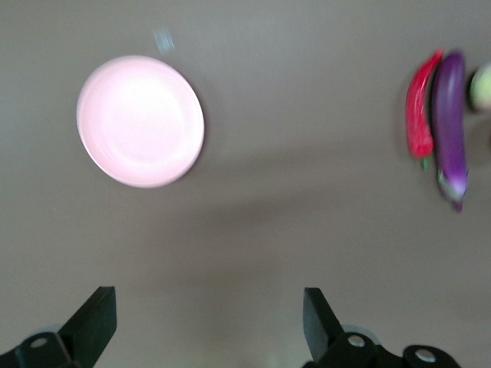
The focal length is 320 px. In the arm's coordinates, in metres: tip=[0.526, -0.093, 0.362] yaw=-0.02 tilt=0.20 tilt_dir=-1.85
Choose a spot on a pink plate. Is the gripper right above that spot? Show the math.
Pink plate: at (140, 120)
Where the gripper would land: (236, 148)
Error right in the image ≈ -0.151 m
Error up in the image ≈ 0.049 m
Image right, in the arm's axes = (cos(yaw), sin(yaw)) = (cos(-0.02), sin(-0.02)) = (1.000, -0.020)
Image up, in the arm's axes = (-sin(yaw), cos(yaw)) = (0.020, 1.000)
Move = error right · image right + error up · image up = -0.151 · (1.000, -0.020) + 0.049 · (0.020, 1.000) = (-0.150, 0.052) m
Goal = tip + move = (0.526, -0.093) + (-0.150, 0.052) = (0.376, -0.041) m
Length of the move = √((-0.150)² + 0.052²) = 0.159 m
Lined up (within 0.02 m)? 0.159 ≥ 0.02, so no
